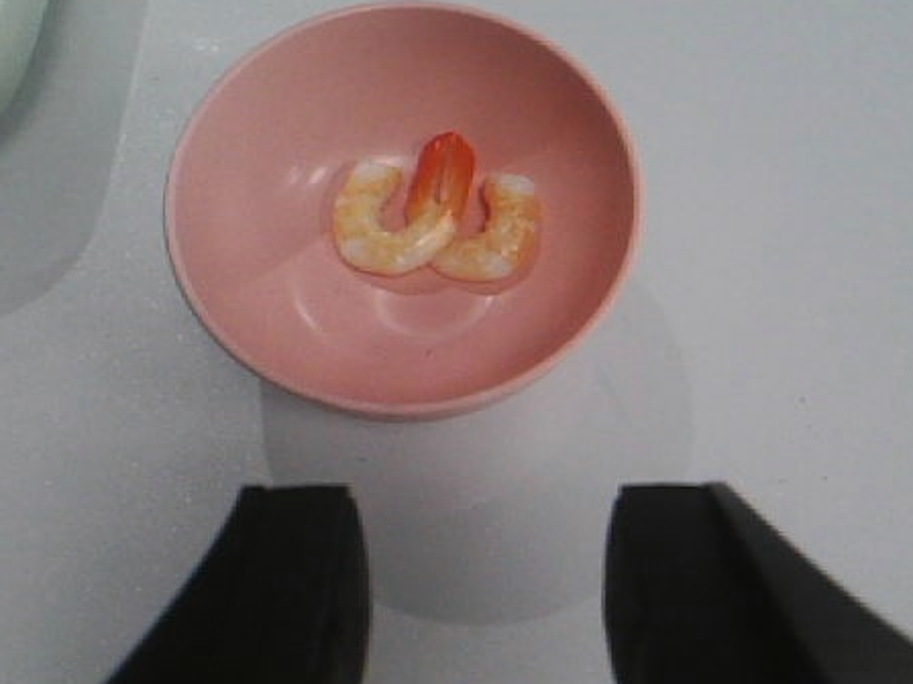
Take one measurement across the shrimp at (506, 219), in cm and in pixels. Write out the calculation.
Real size ≈ 4.0 cm
Edge pixels: (466, 280), (532, 181)
Size in the image = √((532 − 466)² + (280 − 181)²) = 119 px
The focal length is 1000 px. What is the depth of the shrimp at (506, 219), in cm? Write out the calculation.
Distance from the camera = focal length × real size ÷ size in the image = 1000 × 4.0 ÷ 119 = 33.6 cm
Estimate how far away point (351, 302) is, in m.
0.325
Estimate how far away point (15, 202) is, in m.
0.352
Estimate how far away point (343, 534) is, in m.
0.101
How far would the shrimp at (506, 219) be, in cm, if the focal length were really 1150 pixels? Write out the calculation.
Distance from the camera = focal length × real size ÷ size in the image = 1150 × 4.0 ÷ 119 = 38.7 cm
